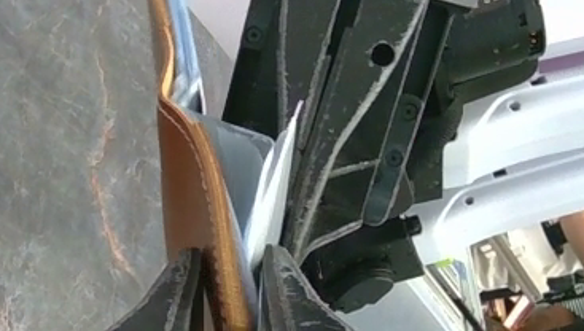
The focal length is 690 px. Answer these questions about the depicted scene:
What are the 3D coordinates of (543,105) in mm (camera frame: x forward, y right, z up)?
(376, 132, 32)

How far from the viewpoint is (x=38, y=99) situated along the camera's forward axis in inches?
17.11

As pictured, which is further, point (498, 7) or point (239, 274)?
point (498, 7)

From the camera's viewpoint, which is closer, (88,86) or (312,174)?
(312,174)

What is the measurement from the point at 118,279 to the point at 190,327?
0.342 metres

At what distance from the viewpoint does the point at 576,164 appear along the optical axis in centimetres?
43.4

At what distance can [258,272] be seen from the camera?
0.143m

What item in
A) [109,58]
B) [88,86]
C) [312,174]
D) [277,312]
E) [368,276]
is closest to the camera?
[277,312]

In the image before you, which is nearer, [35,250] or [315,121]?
[315,121]

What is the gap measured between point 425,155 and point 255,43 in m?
0.151

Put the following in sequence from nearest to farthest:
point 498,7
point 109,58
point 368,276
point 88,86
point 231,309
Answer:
point 231,309 → point 498,7 → point 368,276 → point 88,86 → point 109,58

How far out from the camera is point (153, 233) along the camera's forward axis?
0.476m

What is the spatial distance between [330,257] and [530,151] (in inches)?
5.64

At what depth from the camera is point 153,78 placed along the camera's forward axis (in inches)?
22.40

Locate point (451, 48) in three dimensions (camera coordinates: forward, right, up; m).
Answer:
(0.318, 0.071, 0.053)

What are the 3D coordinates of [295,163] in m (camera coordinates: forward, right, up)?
(0.201, 0.000, 0.001)

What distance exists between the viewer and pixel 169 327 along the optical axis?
0.310ft

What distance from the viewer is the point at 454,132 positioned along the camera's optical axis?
0.371 metres

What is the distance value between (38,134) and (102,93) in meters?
0.088

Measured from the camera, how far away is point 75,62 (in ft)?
1.593

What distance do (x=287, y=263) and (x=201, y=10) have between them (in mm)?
633

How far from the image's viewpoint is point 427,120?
36.2 cm

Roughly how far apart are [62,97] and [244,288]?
1.178ft
